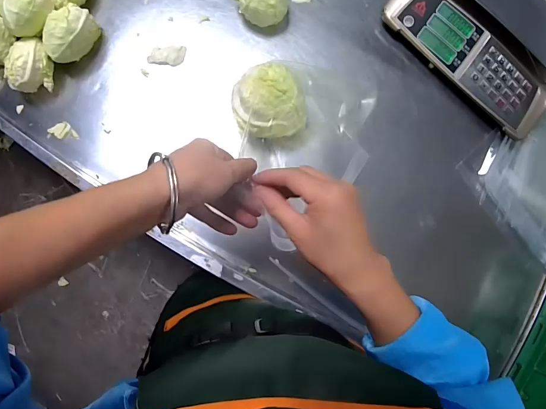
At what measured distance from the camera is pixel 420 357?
0.30m

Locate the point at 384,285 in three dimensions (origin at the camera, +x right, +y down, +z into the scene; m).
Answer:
(0.094, 0.068, 0.292)

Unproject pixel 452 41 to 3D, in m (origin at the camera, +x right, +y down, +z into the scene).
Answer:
(0.319, -0.268, 0.535)

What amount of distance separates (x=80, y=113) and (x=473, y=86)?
690 millimetres

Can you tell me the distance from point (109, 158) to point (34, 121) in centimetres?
18.1

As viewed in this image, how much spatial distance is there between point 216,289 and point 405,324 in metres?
0.33

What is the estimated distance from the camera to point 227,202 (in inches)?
13.62

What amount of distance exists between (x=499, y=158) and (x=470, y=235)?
14.9 cm

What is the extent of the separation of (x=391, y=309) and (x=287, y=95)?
1.020 feet

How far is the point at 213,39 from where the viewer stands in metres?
0.58

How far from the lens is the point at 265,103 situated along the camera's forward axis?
0.48 metres

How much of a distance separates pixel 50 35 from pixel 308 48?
0.45 meters

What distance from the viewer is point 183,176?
0.864 feet

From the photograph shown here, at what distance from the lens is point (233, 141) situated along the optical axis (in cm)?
56.0

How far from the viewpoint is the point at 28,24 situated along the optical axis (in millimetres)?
458

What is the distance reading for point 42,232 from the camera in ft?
0.64

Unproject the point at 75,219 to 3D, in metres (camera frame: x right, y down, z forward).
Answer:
(-0.124, 0.012, 0.208)

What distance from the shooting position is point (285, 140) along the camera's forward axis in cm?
53.7
